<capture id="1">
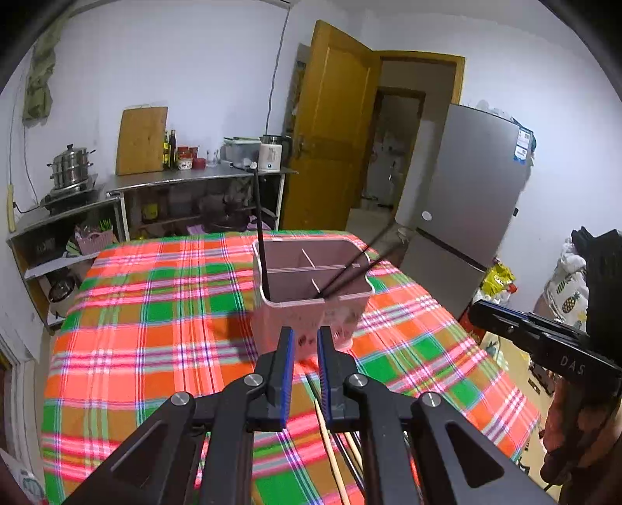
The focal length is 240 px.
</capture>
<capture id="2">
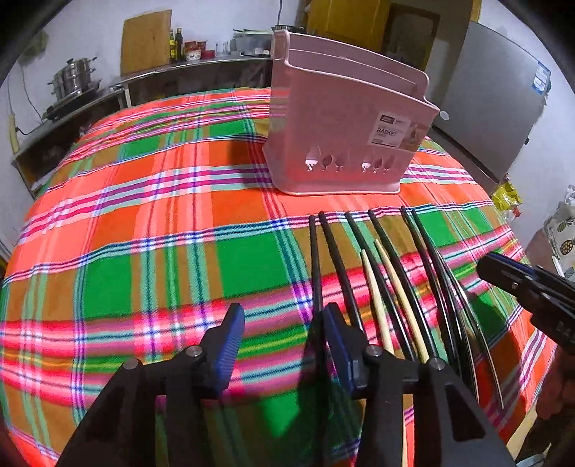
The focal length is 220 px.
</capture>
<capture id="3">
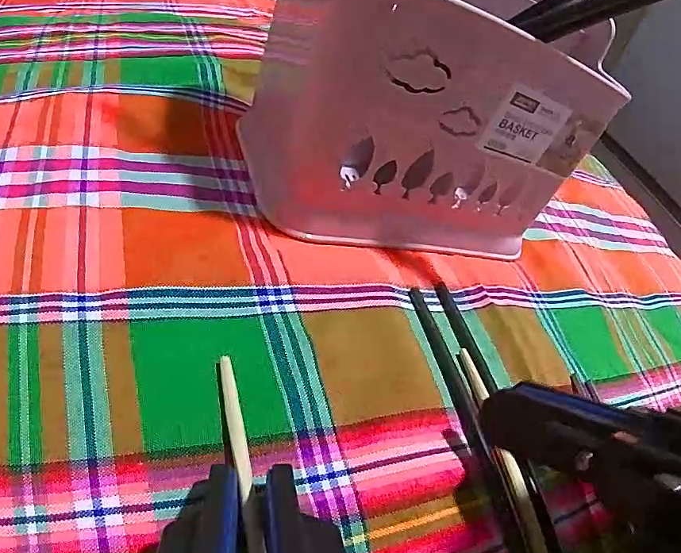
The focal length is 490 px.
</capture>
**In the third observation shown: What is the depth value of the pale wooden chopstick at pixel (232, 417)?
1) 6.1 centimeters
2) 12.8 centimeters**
2

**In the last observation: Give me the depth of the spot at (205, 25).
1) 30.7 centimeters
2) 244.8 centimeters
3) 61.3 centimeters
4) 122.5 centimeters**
1

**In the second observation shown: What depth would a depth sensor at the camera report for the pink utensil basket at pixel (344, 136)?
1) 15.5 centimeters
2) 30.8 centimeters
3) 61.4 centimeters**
1

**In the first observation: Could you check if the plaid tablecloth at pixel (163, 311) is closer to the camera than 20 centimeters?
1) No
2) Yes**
1

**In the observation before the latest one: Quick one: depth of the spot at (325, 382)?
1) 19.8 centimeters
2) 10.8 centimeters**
2

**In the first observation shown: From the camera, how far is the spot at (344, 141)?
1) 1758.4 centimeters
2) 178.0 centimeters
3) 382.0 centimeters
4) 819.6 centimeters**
2

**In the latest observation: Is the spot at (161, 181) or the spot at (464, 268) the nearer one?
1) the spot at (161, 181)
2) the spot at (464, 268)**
1

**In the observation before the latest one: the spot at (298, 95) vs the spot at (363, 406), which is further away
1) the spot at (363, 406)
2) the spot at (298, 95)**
2

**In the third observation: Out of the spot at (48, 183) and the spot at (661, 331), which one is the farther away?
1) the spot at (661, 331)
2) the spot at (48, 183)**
1

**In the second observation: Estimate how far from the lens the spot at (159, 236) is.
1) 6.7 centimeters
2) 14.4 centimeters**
2

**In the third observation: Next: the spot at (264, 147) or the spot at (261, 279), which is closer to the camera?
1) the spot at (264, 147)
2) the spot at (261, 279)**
2

